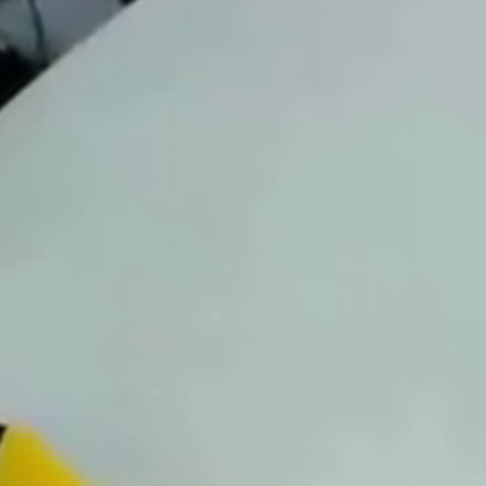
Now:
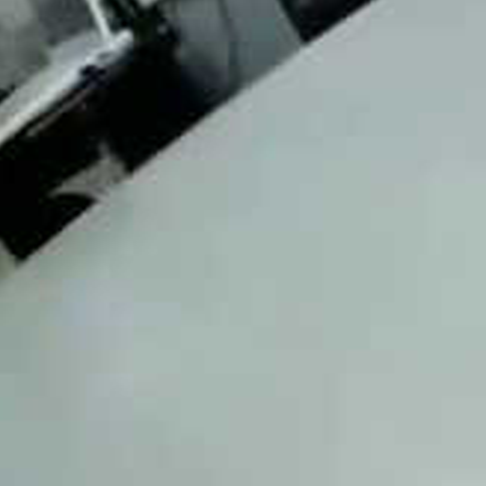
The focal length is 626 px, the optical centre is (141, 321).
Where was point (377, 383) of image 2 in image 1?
[129, 314]
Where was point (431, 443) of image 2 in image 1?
[173, 361]
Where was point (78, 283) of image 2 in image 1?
out of view
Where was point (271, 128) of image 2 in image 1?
[71, 97]
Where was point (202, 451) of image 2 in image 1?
out of view
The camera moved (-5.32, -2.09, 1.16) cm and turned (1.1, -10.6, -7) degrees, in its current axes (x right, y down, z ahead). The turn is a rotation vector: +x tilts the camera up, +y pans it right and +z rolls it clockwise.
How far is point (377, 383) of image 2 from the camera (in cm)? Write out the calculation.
Match in image 1: (129, 314)
Lens distortion: too large to triangulate
Depth by eye ≈ 23.8 cm
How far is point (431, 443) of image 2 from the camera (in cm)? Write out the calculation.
Match in image 1: (173, 361)
Lens distortion: too large to triangulate
Depth by eye ≈ 20.2 cm
